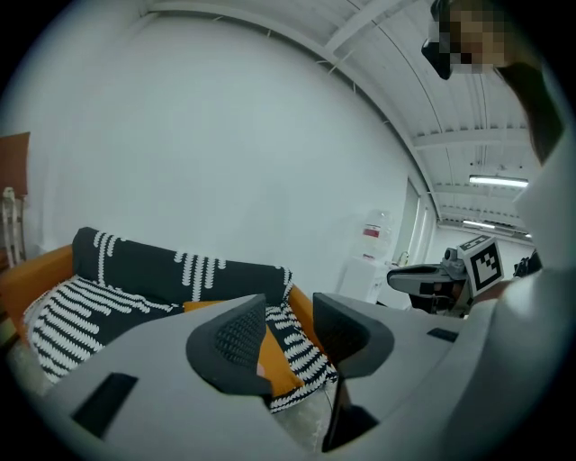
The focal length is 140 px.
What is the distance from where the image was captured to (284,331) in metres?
0.648

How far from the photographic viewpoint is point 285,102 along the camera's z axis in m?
0.852

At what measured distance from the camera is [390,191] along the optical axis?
1.681m

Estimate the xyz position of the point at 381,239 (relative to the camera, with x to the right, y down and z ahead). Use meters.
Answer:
(0.856, 0.096, 1.123)

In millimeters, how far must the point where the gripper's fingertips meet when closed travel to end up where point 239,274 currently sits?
818

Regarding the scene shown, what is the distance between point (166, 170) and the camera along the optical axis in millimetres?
600

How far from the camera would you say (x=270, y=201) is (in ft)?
3.024

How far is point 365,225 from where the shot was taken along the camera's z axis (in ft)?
4.184

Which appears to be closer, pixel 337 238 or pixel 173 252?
pixel 173 252

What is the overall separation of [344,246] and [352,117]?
1433 millimetres

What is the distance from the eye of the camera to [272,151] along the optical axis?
2.872ft

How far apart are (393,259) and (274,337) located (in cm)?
259.8

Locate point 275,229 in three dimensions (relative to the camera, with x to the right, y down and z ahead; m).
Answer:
(-0.091, 0.003, 0.967)

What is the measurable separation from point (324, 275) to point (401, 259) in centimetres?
204.3

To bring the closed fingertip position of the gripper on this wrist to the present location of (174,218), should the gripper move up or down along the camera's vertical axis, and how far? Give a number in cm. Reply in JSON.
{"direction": "up", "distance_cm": 11.4}

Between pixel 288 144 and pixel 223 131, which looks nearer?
pixel 223 131

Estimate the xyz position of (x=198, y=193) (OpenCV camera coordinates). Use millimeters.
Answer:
(-534, -211, 710)

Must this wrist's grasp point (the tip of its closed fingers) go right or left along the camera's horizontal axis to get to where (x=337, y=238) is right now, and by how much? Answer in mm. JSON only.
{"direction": "right", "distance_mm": 455}

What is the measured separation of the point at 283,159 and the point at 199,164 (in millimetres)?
563

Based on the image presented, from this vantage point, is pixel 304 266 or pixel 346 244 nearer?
pixel 304 266

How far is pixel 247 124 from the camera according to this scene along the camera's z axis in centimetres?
77.0

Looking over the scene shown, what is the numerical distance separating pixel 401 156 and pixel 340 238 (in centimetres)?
210.8

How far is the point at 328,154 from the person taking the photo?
3.593 ft

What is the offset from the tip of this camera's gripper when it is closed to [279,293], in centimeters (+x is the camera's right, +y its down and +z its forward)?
(-7.4, 41.7, 81.5)

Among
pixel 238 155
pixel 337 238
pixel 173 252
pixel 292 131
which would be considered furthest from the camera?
pixel 337 238

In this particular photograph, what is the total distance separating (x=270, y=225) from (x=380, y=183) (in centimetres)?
154.4

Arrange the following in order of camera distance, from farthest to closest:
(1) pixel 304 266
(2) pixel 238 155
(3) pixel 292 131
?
(1) pixel 304 266 → (3) pixel 292 131 → (2) pixel 238 155
